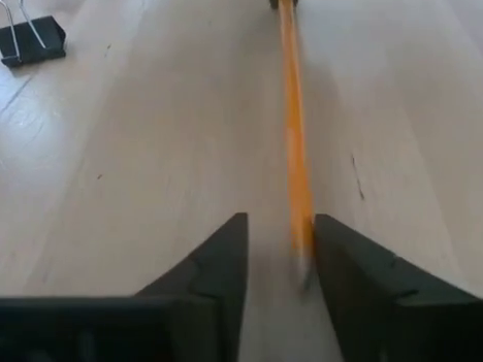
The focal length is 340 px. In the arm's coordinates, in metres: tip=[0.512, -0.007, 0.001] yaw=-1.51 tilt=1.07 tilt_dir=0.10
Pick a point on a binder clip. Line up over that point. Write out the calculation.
Binder clip: at (27, 39)
Where the gripper would land: (284, 236)
Error right in the picture ≈ -0.139 m
Error up in the picture ≈ 0.126 m
Picture right, in the arm's axes = (cos(yaw), sin(yaw)) = (cos(-1.51), sin(-1.51)) = (0.061, -0.998)
Picture up, in the arm's axes = (-sin(yaw), cos(yaw)) = (0.998, 0.061)
Move = error right * picture right + error up * picture up = -0.139 * (0.061, -0.998) + 0.126 * (0.998, 0.061) = (0.117, 0.146) m
Goal = tip + move = (0.512, -0.007) + (0.117, 0.146) = (0.629, 0.139) m
Distance to move = sqrt(0.117^2 + 0.146^2) = 0.187 m
Already lined up (within 0.02 m)? 0.187 >= 0.02, so no
